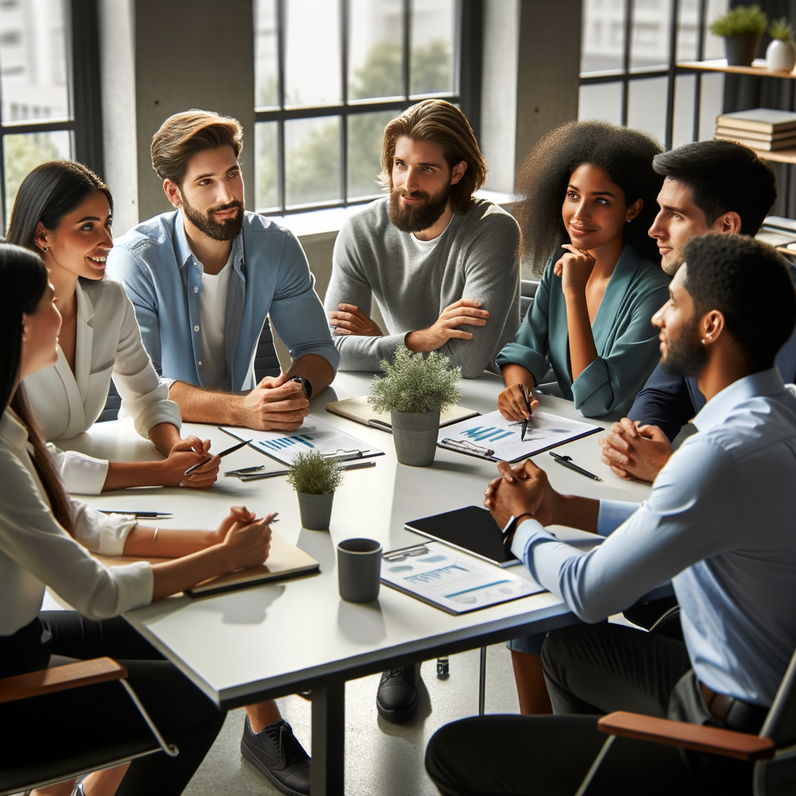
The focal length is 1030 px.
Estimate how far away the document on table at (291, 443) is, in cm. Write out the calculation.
Edge pixels: (220, 427), (382, 453)
Physical size ≈ 37.9 cm
Size in the image = √((382 − 220)² + (453 − 427)²) = 164 px
Distance = focal length × physical size ÷ size in the image = 1030 × 37.9 ÷ 164 = 238.0 cm
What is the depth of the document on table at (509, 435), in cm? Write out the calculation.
Edge pixels: (439, 434), (602, 430)
Physical size ≈ 38.5 cm
Size in the image = √((602 − 439)² + (434 − 430)²) = 163 px
Distance = focal length × physical size ÷ size in the image = 1030 × 38.5 ÷ 163 = 243.3 cm
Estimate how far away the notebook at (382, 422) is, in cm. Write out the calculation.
Edge pixels: (327, 403), (477, 415)
Physical size ≈ 38.0 cm
Size in the image = √((477 − 327)² + (415 − 403)²) = 150 px
Distance = focal length × physical size ÷ size in the image = 1030 × 38.0 ÷ 150 = 260.9 cm
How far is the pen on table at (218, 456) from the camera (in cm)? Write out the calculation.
Edge pixels: (184, 473), (250, 439)
Physical size ≈ 16.7 cm
Size in the image = √((250 − 184)² + (473 − 439)²) = 74 px
Distance = focal length × physical size ÷ size in the image = 1030 × 16.7 ÷ 74 = 232.4 cm
